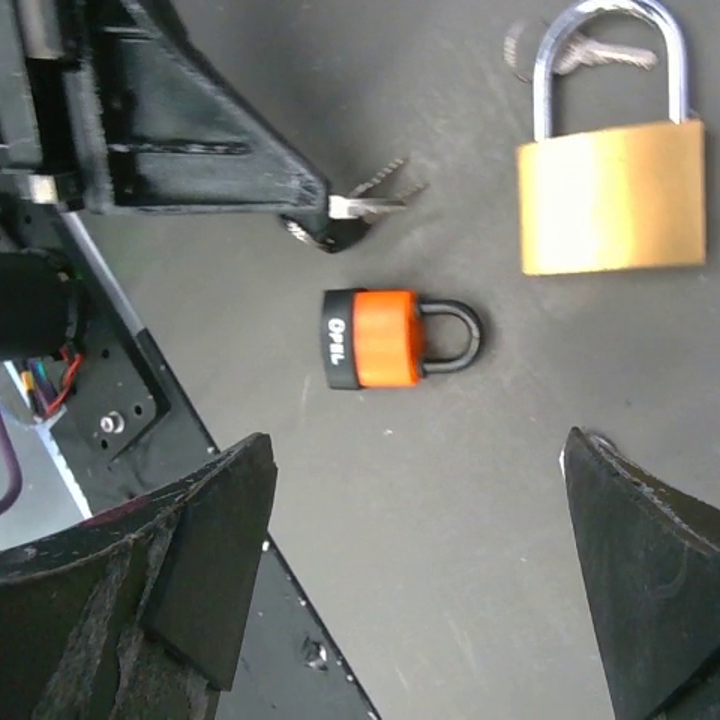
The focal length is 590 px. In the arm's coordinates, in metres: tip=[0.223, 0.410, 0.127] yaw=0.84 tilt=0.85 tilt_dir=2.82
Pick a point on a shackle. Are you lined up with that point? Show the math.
Shackle: pixel (564, 29)
Where the gripper would land if lowered vertically: (532, 385)
Gap right in the image: about 0.011 m
Gap up in the image: about 0.139 m
Image right, in the arm's axes = (cos(yaw), sin(yaw)) = (cos(0.84), sin(0.84)) = (0.667, 0.745)
Image up, in the arm's axes = (-sin(yaw), cos(yaw)) = (-0.745, 0.667)
Move = gap right * image right + gap up * image up = 0.011 * (0.667, 0.745) + 0.139 * (-0.745, 0.667) = (-0.096, 0.101) m
New position = tip + move = (0.223, 0.410) + (-0.096, 0.101) = (0.127, 0.511) m
Length of the move = sqrt((-0.096)^2 + 0.101^2) = 0.139 m
Lined up (within 0.02 m)? 0.139 >= 0.02, so no
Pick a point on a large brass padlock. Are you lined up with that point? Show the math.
Large brass padlock: pixel (611, 198)
Where the gripper would land if lowered vertically: (532, 385)
Gap right in the image: about 0.032 m
Gap up in the image: about 0.073 m
Image right, in the arm's axes = (cos(yaw), sin(yaw)) = (cos(0.84), sin(0.84)) = (0.667, 0.745)
Image up, in the arm's axes = (-sin(yaw), cos(yaw)) = (-0.745, 0.667)
Move = gap right * image right + gap up * image up = 0.032 * (0.667, 0.745) + 0.073 * (-0.745, 0.667) = (-0.033, 0.073) m
New position = tip + move = (0.223, 0.410) + (-0.033, 0.073) = (0.190, 0.483) m
Length of the move = sqrt((-0.033)^2 + 0.073^2) = 0.080 m
Lined up (within 0.02 m)? 0.080 >= 0.02, so no
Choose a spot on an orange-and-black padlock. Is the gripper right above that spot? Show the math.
Orange-and-black padlock: pixel (371, 329)
Where the gripper would land if lowered vertically: (532, 385)
Gap right in the image: about -0.067 m
Gap up in the image: about 0.022 m
Image right, in the arm's axes = (cos(yaw), sin(yaw)) = (cos(0.84), sin(0.84)) = (0.667, 0.745)
Image up, in the arm's axes = (-sin(yaw), cos(yaw)) = (-0.745, 0.667)
Move = gap right * image right + gap up * image up = -0.067 * (0.667, 0.745) + 0.022 * (-0.745, 0.667) = (-0.061, -0.035) m
New position = tip + move = (0.223, 0.410) + (-0.061, -0.035) = (0.162, 0.375) m
Length of the move = sqrt((-0.061)^2 + (-0.035)^2) = 0.070 m
Lined up (within 0.02 m)? 0.070 >= 0.02, so no
